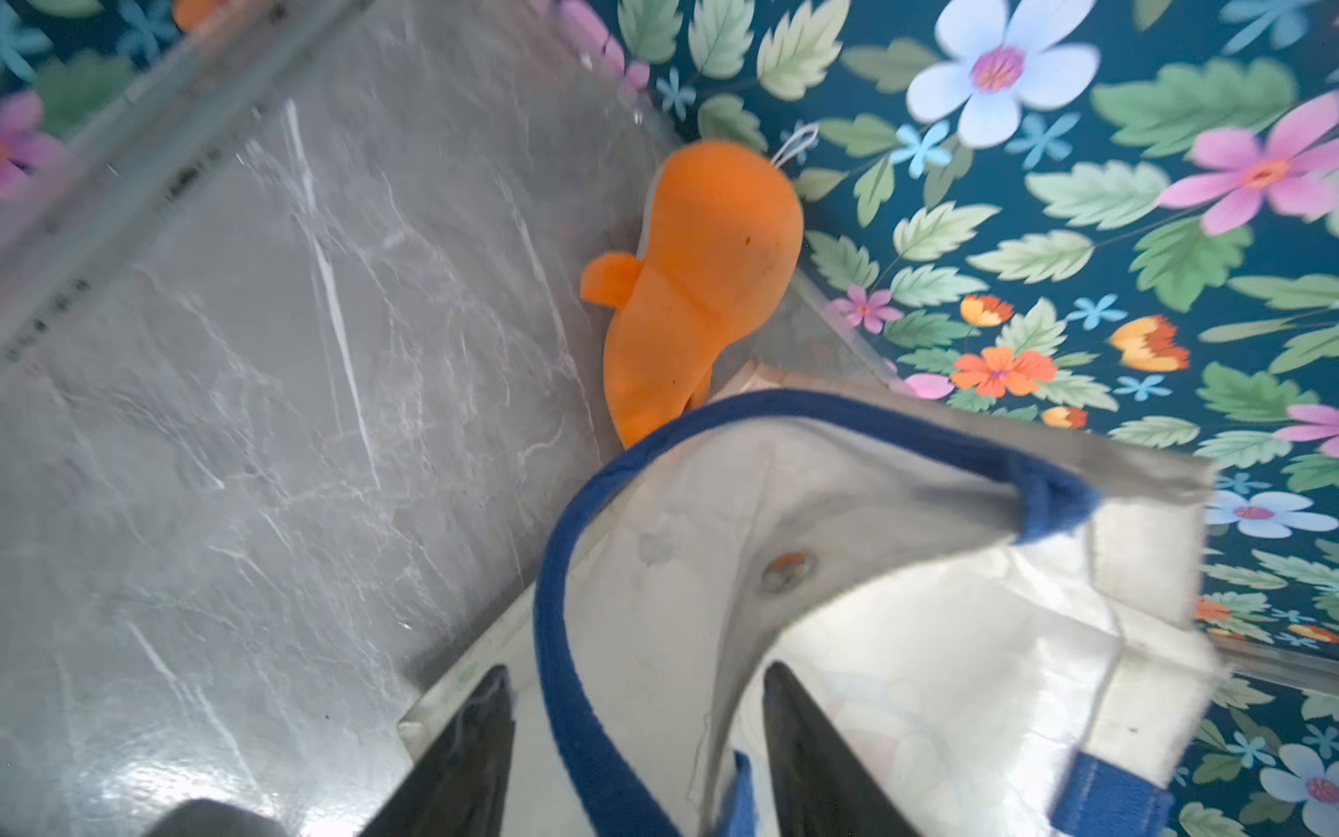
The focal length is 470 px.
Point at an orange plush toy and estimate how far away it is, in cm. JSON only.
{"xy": [699, 289], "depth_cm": 28.9}
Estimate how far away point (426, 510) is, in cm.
27.3
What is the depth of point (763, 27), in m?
0.314
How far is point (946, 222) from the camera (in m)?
0.367
